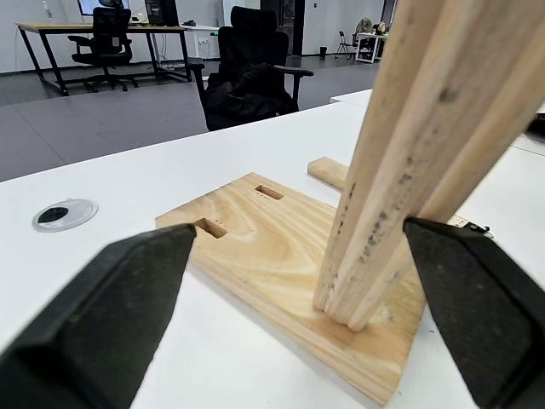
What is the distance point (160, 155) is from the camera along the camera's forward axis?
1.419 ft

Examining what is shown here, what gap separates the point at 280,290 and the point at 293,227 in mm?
75

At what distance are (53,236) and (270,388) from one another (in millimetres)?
266

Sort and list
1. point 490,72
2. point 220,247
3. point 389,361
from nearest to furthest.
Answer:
1. point 490,72
2. point 389,361
3. point 220,247

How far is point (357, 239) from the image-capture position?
0.126 m

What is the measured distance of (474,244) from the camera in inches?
2.61

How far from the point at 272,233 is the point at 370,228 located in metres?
0.133

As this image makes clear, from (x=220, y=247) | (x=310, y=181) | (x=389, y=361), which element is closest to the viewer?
(x=389, y=361)

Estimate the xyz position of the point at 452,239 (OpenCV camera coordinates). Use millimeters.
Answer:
(46, 6, 71)

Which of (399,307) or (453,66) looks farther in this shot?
(399,307)

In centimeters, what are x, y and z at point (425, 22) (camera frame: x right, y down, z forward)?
(3.9, -5.4, 7.1)

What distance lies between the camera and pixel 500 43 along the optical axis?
65 millimetres

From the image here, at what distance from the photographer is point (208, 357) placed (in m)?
0.179

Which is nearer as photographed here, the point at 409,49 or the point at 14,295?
the point at 409,49

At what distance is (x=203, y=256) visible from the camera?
0.711 ft

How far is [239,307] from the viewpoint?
20.8 centimetres

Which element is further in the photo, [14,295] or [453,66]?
[14,295]

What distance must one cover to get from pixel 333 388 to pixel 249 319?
0.245 feet

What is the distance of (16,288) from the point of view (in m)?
0.217

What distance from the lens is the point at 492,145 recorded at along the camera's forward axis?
0.079 metres

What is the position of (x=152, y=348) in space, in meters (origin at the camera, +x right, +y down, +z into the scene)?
(-0.036, 0.036, 0.072)

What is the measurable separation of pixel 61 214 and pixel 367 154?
1.138ft

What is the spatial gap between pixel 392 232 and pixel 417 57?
64mm
